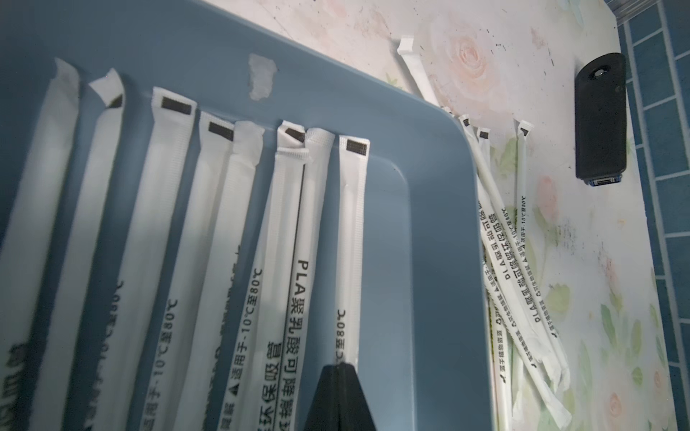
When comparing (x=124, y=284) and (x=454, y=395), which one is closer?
(x=124, y=284)

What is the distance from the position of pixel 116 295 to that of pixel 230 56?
8.8 centimetres

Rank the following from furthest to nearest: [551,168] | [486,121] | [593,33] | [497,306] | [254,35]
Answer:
[593,33]
[551,168]
[486,121]
[497,306]
[254,35]

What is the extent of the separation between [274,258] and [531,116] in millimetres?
299

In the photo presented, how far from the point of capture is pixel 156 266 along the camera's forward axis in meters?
0.088

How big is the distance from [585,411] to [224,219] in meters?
0.353

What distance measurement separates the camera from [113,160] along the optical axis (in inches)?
3.38

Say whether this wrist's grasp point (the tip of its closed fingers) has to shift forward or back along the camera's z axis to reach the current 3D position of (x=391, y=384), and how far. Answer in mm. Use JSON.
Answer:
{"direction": "forward", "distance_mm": 35}

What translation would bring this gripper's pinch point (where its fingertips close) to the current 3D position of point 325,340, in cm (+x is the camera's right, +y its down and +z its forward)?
(-0.6, -0.1, 2.1)

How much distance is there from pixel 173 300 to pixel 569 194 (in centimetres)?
37.3

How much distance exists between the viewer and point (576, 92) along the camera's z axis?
1.029 ft

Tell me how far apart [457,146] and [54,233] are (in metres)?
0.167

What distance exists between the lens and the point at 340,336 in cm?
10.1

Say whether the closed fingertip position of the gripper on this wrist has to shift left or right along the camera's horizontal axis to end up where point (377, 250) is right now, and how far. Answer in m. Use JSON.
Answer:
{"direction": "right", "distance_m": 0.023}

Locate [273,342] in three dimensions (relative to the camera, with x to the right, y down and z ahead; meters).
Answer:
(-0.026, 0.043, 0.099)

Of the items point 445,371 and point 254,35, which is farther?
point 445,371

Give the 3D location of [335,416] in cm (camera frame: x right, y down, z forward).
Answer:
(0.0, 4.9, 6.8)

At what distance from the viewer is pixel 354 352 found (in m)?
0.101

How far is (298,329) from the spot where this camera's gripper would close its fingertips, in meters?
0.022

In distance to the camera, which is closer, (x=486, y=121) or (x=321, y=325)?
(x=321, y=325)

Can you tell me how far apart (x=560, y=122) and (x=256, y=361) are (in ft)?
1.267

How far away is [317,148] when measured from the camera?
122 mm

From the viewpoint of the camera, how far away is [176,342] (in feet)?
0.287

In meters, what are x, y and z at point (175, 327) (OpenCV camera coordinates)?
(-0.059, 0.033, 0.088)

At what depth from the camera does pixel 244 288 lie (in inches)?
4.05

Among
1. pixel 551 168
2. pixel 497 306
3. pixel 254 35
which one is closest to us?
pixel 254 35

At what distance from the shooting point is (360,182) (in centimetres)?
12.7
